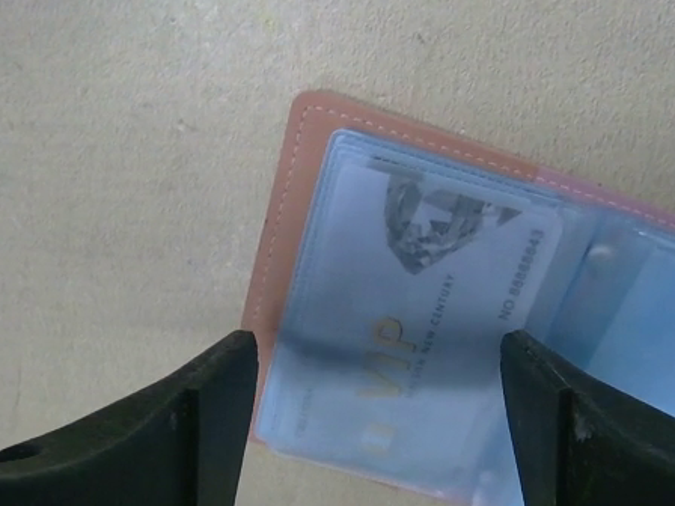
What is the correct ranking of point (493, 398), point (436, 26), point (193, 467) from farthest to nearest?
point (493, 398) > point (436, 26) > point (193, 467)

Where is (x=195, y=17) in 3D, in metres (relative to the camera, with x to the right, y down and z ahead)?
(-0.033, -0.055, 0.143)

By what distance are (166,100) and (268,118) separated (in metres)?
0.026

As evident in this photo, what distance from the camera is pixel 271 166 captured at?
152 millimetres

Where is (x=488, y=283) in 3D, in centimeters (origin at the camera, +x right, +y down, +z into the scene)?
(3.8, 0.8, 14.7)

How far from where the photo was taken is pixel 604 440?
7.9cm

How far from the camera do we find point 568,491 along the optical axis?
0.309 ft

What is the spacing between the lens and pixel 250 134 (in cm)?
15.0

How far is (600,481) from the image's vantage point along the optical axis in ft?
0.263

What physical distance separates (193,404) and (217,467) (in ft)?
0.067

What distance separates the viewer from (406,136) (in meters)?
0.142

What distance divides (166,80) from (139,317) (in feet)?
0.226

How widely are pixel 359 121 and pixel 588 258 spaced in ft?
0.211

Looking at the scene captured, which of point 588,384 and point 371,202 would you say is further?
point 371,202

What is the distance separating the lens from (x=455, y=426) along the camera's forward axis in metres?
0.165

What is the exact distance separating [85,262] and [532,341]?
0.125 meters

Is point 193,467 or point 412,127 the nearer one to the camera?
point 193,467

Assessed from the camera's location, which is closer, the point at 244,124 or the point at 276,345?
the point at 244,124

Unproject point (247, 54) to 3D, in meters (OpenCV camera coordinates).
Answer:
(-0.021, -0.046, 0.143)

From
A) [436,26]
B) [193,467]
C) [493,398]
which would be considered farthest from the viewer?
[493,398]

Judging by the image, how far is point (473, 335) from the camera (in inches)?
6.02

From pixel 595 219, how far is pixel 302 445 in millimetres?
108

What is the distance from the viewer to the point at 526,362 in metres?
0.124
